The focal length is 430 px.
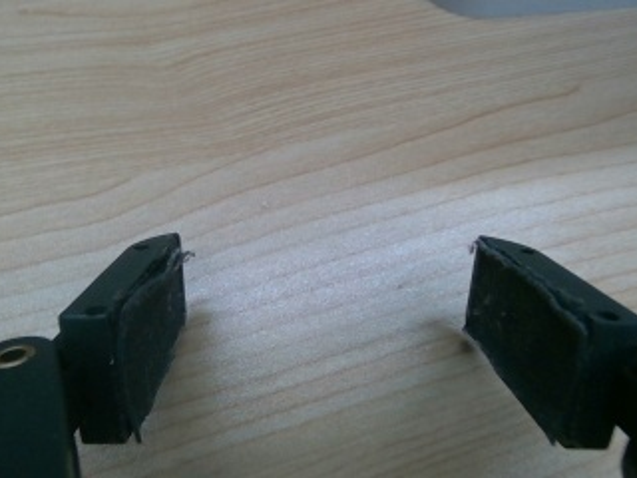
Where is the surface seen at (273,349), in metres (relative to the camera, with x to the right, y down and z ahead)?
(-0.011, 0.027, 0.105)

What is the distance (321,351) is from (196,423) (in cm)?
3.3

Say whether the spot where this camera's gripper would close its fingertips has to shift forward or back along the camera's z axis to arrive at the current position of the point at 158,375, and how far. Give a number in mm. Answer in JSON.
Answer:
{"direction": "back", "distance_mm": 36}

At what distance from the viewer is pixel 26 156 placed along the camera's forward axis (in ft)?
0.414

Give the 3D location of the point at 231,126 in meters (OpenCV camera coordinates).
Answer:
(-0.028, -0.037, 0.139)

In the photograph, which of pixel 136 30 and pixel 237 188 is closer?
pixel 237 188

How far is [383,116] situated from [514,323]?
0.088 meters

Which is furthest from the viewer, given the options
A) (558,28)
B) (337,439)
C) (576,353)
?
(558,28)

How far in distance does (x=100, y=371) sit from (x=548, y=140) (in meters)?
0.147

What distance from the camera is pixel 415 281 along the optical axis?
0.117m

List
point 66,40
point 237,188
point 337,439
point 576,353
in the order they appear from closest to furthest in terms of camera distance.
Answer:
point 576,353, point 337,439, point 237,188, point 66,40

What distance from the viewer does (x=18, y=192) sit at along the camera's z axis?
4.71 inches

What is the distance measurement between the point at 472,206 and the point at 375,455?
2.96 inches

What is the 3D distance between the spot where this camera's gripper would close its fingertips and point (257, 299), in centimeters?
1.9

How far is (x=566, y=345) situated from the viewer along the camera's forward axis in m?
0.069

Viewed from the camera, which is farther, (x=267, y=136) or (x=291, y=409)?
(x=267, y=136)

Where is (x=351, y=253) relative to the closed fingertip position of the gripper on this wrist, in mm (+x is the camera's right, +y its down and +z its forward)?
(8, -3, 6)

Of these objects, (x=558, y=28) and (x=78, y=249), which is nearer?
(x=78, y=249)

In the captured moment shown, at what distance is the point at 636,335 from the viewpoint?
0.212ft

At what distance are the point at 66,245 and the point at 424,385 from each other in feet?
0.327

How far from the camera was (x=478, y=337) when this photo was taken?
105 mm

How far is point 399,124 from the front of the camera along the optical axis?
0.479 ft

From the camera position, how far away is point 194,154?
132 millimetres

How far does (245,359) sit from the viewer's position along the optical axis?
0.103m

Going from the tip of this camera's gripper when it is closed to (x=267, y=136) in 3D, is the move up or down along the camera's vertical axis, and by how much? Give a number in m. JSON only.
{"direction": "up", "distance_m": 0.041}

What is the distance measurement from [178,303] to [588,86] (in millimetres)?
161

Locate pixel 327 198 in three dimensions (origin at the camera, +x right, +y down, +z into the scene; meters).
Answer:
(0.002, -0.012, 0.128)
